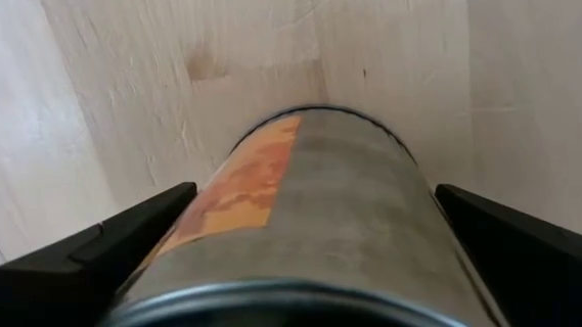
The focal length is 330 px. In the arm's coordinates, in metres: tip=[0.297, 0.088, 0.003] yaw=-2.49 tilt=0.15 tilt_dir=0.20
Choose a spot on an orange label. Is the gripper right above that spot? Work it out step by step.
Orange label: at (243, 184)
Spot straight below the gripper: (323, 175)
Error right in the image ≈ -0.016 m
Error up in the image ≈ 0.019 m (measured in the arm's xy plane; from this camera angle, the point appears below the landing spot)
Image right, in the arm's axes = (cos(yaw), sin(yaw)) = (cos(-2.49), sin(-2.49)) = (-0.795, -0.606)
Image up, in the arm's axes = (-sin(yaw), cos(yaw)) = (0.606, -0.795)
Move = error right * image right + error up * image up = -0.016 * (-0.795, -0.606) + 0.019 * (0.606, -0.795) = (0.024, -0.005) m
Goal = tip + move = (0.297, 0.088) + (0.024, -0.005) = (0.321, 0.083) m
Length of the move = sqrt(0.024^2 + (-0.005)^2) = 0.025 m
Lined up (within 0.02 m)? 0.025 >= 0.02, so no
